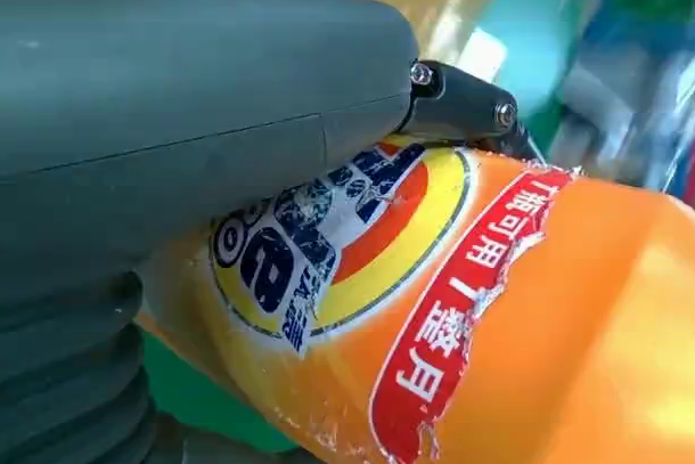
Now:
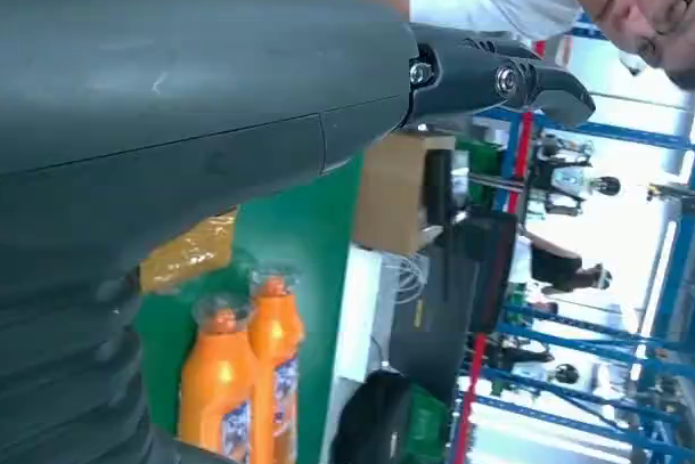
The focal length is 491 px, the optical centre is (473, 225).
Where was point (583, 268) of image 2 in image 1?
out of view
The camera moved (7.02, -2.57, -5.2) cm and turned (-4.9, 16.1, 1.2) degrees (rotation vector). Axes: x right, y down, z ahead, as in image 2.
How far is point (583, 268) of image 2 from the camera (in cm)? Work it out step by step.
In image 1: out of view, so can't triangulate
Estimated depth ≈ 283.7 cm
